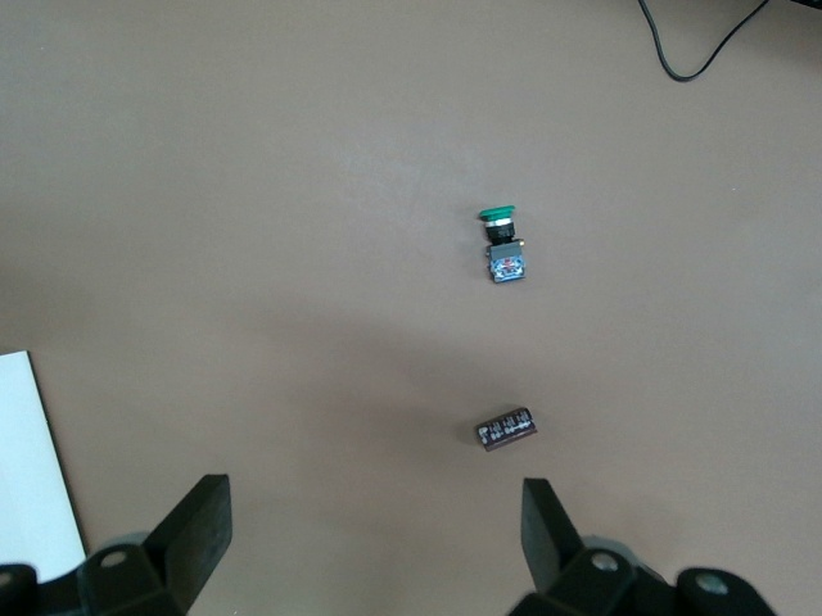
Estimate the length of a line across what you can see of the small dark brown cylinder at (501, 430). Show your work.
Real size ≈ 6.3 cm
Opposite edges: (480, 439), (532, 418)
Size in the image = √((532 − 480)² + (439 − 418)²) = 56 px
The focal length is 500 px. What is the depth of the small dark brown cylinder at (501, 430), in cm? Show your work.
Depth = focal length × real size / size in the image = 500 × 6.3 / 56 = 56.2 cm
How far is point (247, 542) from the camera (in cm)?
59.3
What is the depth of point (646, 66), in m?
0.526
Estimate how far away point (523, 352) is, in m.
0.563
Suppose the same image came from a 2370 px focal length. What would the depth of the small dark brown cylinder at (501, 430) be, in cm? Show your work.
Depth = focal length × real size / size in the image = 2370 × 6.3 / 56 = 266.6 cm
